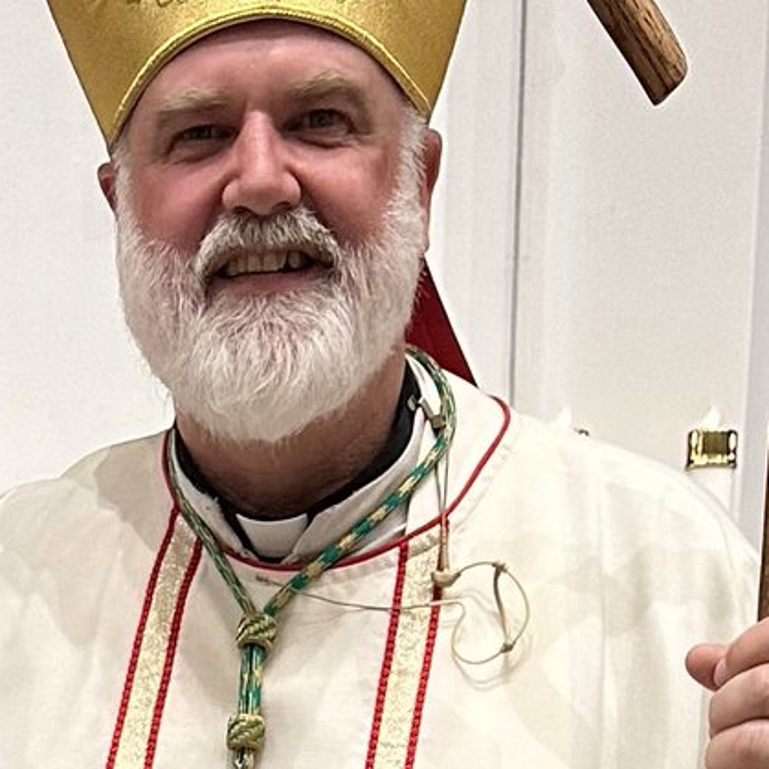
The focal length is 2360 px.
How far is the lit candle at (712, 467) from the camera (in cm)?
422.3
